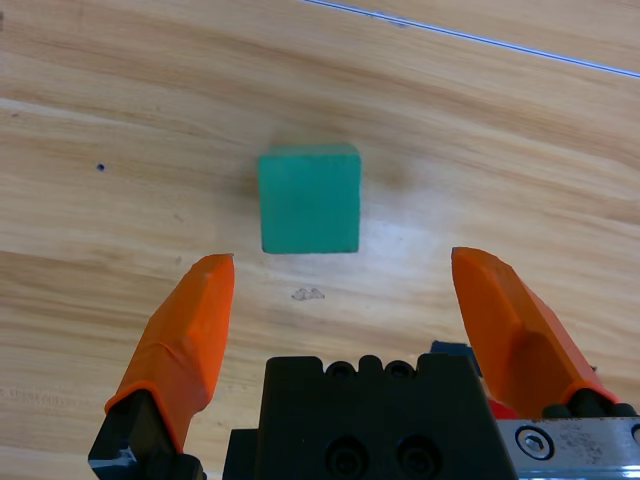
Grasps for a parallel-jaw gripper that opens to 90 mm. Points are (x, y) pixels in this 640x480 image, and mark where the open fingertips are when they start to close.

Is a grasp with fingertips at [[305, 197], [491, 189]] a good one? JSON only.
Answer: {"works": false, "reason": "finger_hits_object"}

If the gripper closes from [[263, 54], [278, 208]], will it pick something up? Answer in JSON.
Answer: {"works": false, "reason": "finger_hits_object"}

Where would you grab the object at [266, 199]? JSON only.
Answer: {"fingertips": [[244, 189], [376, 189]]}

